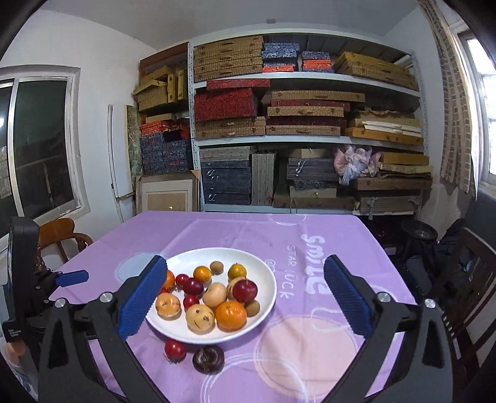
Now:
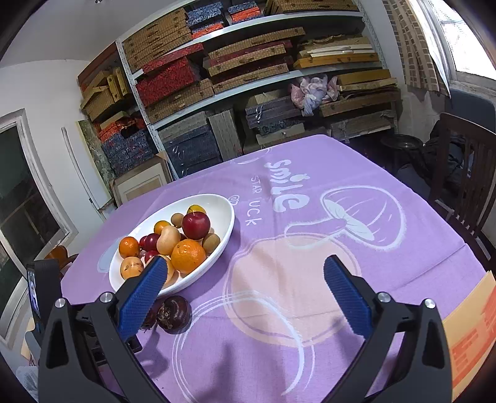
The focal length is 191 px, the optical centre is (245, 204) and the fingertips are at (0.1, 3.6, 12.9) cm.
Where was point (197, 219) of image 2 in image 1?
[249, 288]
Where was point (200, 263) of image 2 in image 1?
[242, 325]
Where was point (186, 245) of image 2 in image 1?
[234, 307]
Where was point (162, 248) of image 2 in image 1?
[209, 302]
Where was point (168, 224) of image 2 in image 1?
[209, 272]
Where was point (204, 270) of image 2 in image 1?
[243, 330]
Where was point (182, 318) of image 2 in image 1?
[218, 366]
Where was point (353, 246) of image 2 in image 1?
[359, 338]
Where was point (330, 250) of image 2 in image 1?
[343, 338]
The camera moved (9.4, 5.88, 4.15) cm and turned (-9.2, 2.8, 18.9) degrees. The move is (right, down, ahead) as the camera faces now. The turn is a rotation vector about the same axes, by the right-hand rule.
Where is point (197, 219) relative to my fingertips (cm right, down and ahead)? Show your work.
In image 1: (249, 288)
Lens distortion: too large to triangulate
Depth by eye: about 25.4 cm
Right of the camera = (x - centre x) * depth / focal length = (197 - 245) * 25.4 / 191 = -6.4 cm
Down from the camera = (y - centre y) * depth / focal length = (219 - 204) * 25.4 / 191 = 2.0 cm
Offset = (right, down, depth) - fingertips = (-6.4, 2.0, 25.4) - (0.1, 3.6, 12.9) = (-6.5, -1.6, 12.5) cm
If I closed now, would that point be between the fingertips? no
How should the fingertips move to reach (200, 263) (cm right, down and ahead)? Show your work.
In image 1: (242, 325)
Lens distortion: too large to triangulate
Depth by eye: about 23.3 cm
Right of the camera: about -5.8 cm
Down from the camera: about 7.7 cm
Offset = (right, down, depth) - fingertips = (-5.8, 7.7, 23.3) - (0.1, 3.6, 12.9) = (-5.9, 4.1, 10.4) cm
If I closed now, would that point be between the fingertips? no
